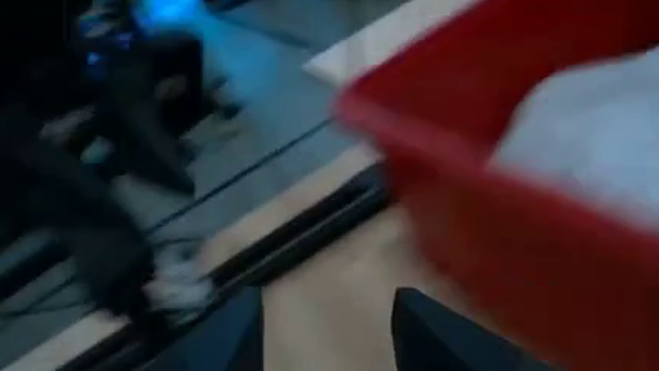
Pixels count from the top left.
Straight-line distance, the surface at x=267, y=285 to the surface at x=253, y=236 in meters? 0.103 m.
Measure the straight-line distance from the surface at x=356, y=182 to the surface at x=356, y=234. (in meters) 0.104 m.
Which is further off, the surface at x=592, y=30 or the surface at x=356, y=234? The surface at x=356, y=234.
Say the depth of the surface at x=267, y=285. (in meters) 0.654 m.
Is the surface at x=356, y=182 or the surface at x=644, y=130 the nearer one? The surface at x=644, y=130.
For the surface at x=253, y=236 and the surface at x=370, y=110, how much farther from the camera is the first in meters? 0.286 m.
